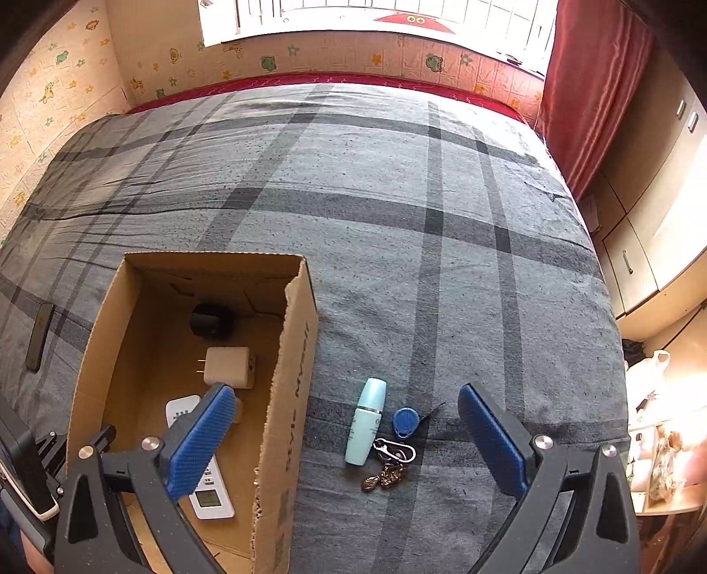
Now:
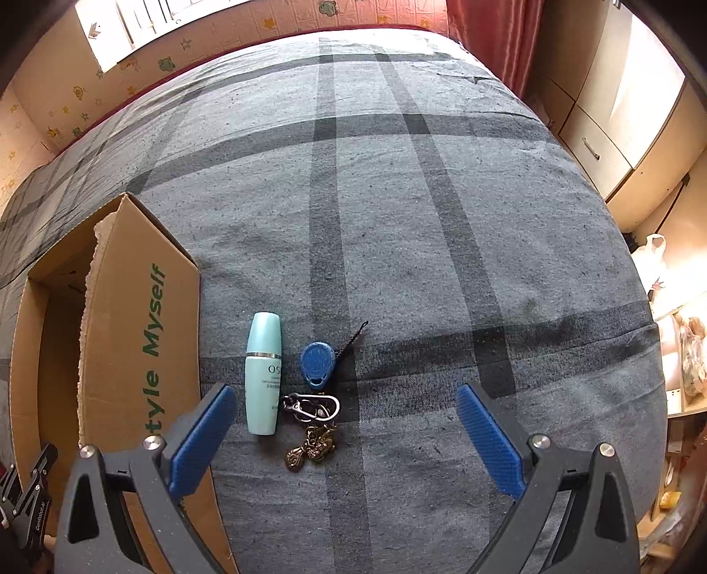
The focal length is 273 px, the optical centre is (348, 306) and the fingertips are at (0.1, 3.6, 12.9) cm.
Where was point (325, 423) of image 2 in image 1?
[402, 463]
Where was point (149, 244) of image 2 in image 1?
[306, 304]
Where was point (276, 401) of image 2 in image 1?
[372, 443]
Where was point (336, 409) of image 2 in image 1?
[413, 456]
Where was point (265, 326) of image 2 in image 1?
[376, 390]
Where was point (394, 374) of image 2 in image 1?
[451, 439]
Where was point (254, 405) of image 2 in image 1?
[355, 444]
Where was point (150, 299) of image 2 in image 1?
[302, 351]
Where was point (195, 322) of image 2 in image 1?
[311, 366]
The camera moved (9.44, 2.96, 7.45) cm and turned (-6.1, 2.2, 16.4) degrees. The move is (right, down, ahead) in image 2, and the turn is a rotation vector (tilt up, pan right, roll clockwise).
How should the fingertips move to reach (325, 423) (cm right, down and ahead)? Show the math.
In image 1: (402, 463)
Lens distortion: too large to triangulate
Depth ≈ 16.5 cm
Right of the camera ≈ -1.5 cm
Down from the camera ≈ 7.6 cm
From the fingertips = (right, down, depth) - fingertips = (-1.5, 7.6, 16.5) - (0.1, 3.6, 12.9) = (-1.6, 4.0, 3.6) cm
Would the fingertips close on that exact spot? no
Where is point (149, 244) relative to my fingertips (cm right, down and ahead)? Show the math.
In image 1: (306, 304)
Lens distortion: too large to triangulate
Depth ≈ 14.9 cm
Right of the camera ≈ -13.9 cm
Down from the camera ≈ -4.3 cm
From the fingertips = (right, down, depth) - fingertips = (-13.9, -4.3, 14.9) - (0.1, 3.6, 12.9) = (-14.0, -7.9, 2.0) cm
Would the fingertips close on that exact spot? no
